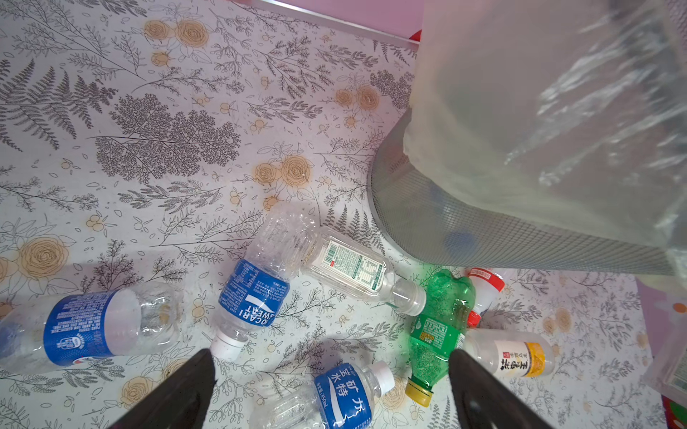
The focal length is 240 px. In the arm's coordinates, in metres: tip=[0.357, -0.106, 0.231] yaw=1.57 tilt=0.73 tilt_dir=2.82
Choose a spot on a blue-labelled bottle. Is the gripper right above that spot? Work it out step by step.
Blue-labelled bottle: at (256, 289)
Where the gripper would land: (283, 308)
Error right in the image ~ -0.033 m
Error up in the image ~ 0.024 m
Image right, in the arm's axes = (cos(yaw), sin(yaw)) = (cos(1.57), sin(1.57)) = (0.001, 1.000)
Image up, in the arm's axes = (-sin(yaw), cos(yaw)) = (-1.000, 0.001)
Move = error right * image right + error up * image up = -0.033 * (0.001, 1.000) + 0.024 * (-1.000, 0.001) = (-0.024, -0.033) m
Target = tip + move = (0.357, -0.106) + (-0.024, -0.033) = (0.333, -0.139) m
Length of the move = sqrt((-0.024)**2 + (-0.033)**2) = 0.041 m
Lined up (within 0.02 m)? 0.041 >= 0.02, so no
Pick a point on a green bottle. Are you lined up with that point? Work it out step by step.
Green bottle: at (437, 331)
Where the gripper would land: (283, 308)
Error right in the image ~ 0.187 m
Error up in the image ~ -0.027 m
Image right, in the arm's axes = (cos(yaw), sin(yaw)) = (cos(1.57), sin(1.57)) = (0.001, 1.000)
Image up, in the arm's axes = (-sin(yaw), cos(yaw)) = (-1.000, 0.001)
Move = error right * image right + error up * image up = 0.187 * (0.001, 1.000) + (-0.027) * (-1.000, 0.001) = (0.027, 0.187) m
Target = tip + move = (0.357, -0.106) + (0.027, 0.187) = (0.384, 0.081) m
Length of the move = sqrt(0.027**2 + 0.187**2) = 0.189 m
Lined up (within 0.02 m)? 0.189 >= 0.02, so no
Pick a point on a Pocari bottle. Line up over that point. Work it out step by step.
Pocari bottle: at (61, 331)
Where the gripper would land: (283, 308)
Error right in the image ~ -0.186 m
Error up in the image ~ -0.006 m
Image right, in the arm's axes = (cos(yaw), sin(yaw)) = (cos(1.57), sin(1.57)) = (0.001, 1.000)
Image up, in the arm's axes = (-sin(yaw), cos(yaw)) = (-1.000, 0.001)
Move = error right * image right + error up * image up = -0.186 * (0.001, 1.000) + (-0.006) * (-1.000, 0.001) = (0.006, -0.186) m
Target = tip + move = (0.357, -0.106) + (0.006, -0.186) = (0.363, -0.292) m
Length of the move = sqrt(0.006**2 + (-0.186)**2) = 0.186 m
Lined up before moving (within 0.02 m)? 0.186 >= 0.02, so no
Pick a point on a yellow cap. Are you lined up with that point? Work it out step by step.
Yellow cap: at (418, 394)
Where the gripper would land: (283, 308)
Error right in the image ~ 0.165 m
Error up in the image ~ -0.096 m
Image right, in the arm's axes = (cos(yaw), sin(yaw)) = (cos(1.57), sin(1.57)) = (0.001, 1.000)
Image up, in the arm's axes = (-sin(yaw), cos(yaw)) = (-1.000, 0.001)
Move = error right * image right + error up * image up = 0.165 * (0.001, 1.000) + (-0.096) * (-1.000, 0.001) = (0.096, 0.165) m
Target = tip + move = (0.357, -0.106) + (0.096, 0.165) = (0.453, 0.059) m
Length of the move = sqrt(0.096**2 + 0.165**2) = 0.191 m
Lined up (within 0.02 m)? 0.191 >= 0.02, so no
